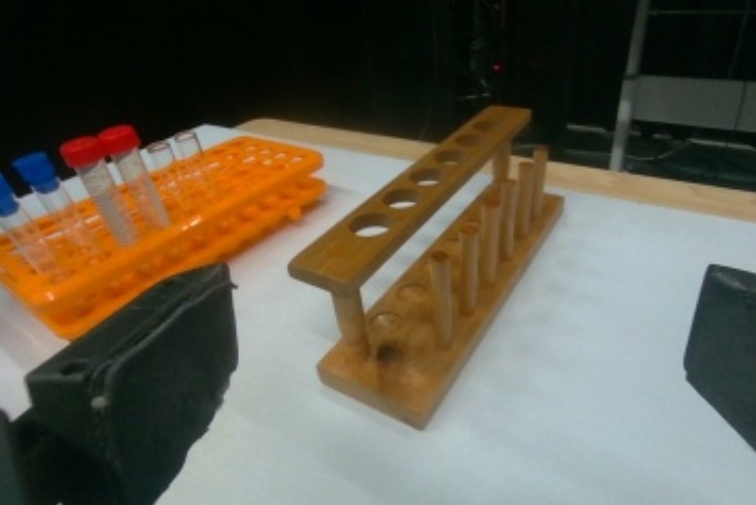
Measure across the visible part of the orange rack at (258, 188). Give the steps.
Physical size: about 22.8 cm
Opposite edges: (15, 295), (316, 170)
Size in the image = sqrt((316 - 15)^2 + (295 - 170)^2) = 326 px
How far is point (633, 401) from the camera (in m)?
0.233
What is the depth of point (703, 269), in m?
0.314
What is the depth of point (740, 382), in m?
0.076
